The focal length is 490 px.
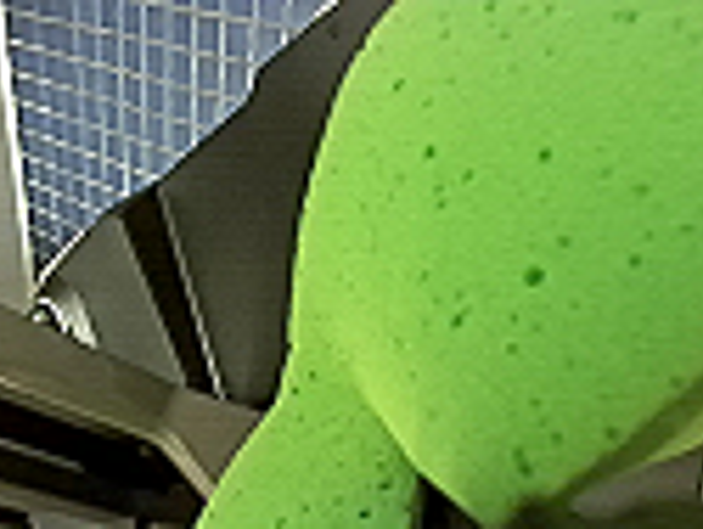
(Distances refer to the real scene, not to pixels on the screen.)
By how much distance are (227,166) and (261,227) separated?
0.218 feet

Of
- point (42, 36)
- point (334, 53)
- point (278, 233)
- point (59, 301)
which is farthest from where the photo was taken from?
point (42, 36)

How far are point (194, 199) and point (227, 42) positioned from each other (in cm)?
32.4

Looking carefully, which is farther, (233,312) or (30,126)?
(30,126)

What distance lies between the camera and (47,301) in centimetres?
54.6

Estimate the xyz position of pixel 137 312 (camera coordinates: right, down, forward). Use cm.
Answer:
(-20.2, 4.6, 47.9)

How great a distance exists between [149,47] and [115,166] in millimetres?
223

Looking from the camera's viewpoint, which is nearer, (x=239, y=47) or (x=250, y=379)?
(x=250, y=379)

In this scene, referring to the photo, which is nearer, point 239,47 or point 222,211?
point 222,211

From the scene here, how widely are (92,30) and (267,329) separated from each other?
0.674 metres

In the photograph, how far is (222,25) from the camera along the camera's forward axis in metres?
0.679

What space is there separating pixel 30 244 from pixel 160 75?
0.576m

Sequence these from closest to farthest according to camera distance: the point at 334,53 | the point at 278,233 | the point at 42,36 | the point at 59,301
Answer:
the point at 334,53, the point at 278,233, the point at 59,301, the point at 42,36

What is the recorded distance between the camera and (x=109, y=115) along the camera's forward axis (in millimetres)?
853

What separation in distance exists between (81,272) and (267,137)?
30.2 cm

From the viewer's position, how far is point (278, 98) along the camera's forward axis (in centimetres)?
33.2

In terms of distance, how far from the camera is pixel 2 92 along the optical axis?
976 mm

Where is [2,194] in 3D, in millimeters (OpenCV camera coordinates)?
(-702, -142, 1030)

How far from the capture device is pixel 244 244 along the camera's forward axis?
1.413ft

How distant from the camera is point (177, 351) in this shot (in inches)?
18.19

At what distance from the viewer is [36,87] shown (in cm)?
92.9

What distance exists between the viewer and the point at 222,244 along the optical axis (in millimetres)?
449

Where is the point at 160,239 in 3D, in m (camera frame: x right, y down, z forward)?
(-0.185, -0.024, 0.488)
